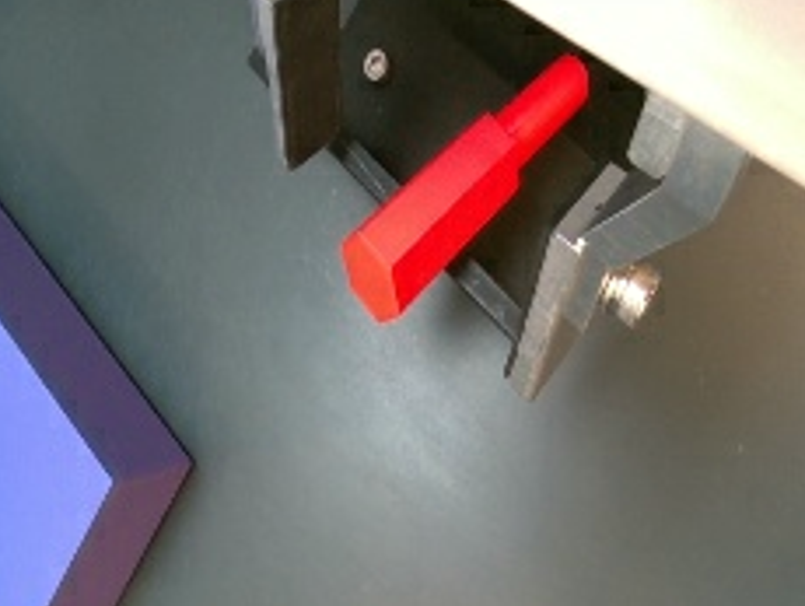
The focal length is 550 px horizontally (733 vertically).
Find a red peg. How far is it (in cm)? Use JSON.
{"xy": [400, 250], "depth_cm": 14.1}
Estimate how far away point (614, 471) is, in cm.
20.1
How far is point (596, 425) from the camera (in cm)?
20.3
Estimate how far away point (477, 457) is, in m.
0.215
